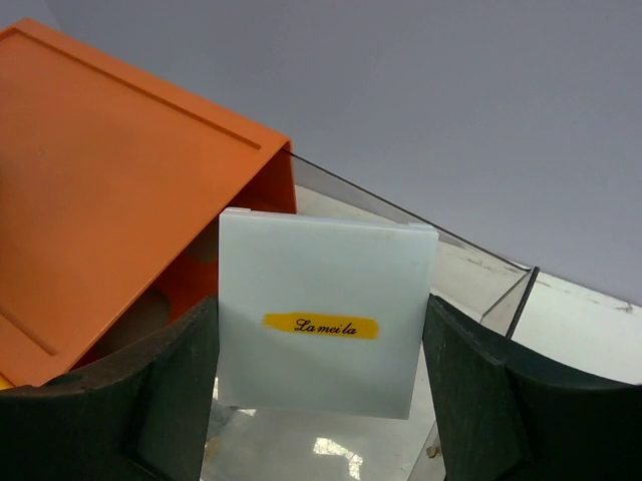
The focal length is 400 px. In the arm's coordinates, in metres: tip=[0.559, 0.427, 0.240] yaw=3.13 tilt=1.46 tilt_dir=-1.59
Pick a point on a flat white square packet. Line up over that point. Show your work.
Flat white square packet: at (326, 326)
Where the gripper would land: (320, 305)
Gap right in the image ≈ 0.002 m
Gap up in the image ≈ -0.010 m
Image right, in the arm's axes = (cos(yaw), sin(yaw)) = (cos(3.13), sin(3.13)) = (-1.000, 0.012)
Image up, in the arm's axes = (-sin(yaw), cos(yaw)) = (-0.012, -1.000)
Move = gap right × image right + gap up × image up = 0.002 × (-1.000, 0.012) + (-0.010) × (-0.012, -1.000) = (-0.002, 0.010) m
Goal = tip + move = (0.559, 0.427) + (-0.002, 0.010) = (0.557, 0.437) m
Distance to move = √((-0.002)² + 0.010²) = 0.010 m
Lined up before the move (within 0.02 m)? 0.010 < 0.02, so yes
